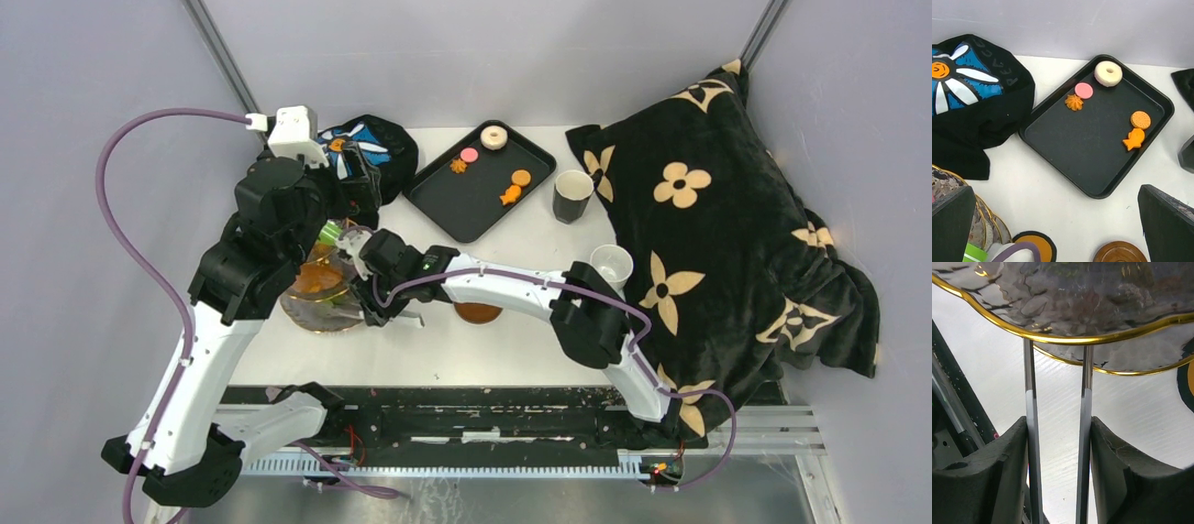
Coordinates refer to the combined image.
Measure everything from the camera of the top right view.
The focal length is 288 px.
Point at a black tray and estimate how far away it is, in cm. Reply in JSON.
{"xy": [1092, 154], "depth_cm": 62.2}
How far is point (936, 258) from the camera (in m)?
0.102
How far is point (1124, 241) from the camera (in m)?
0.540
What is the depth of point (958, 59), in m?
0.555
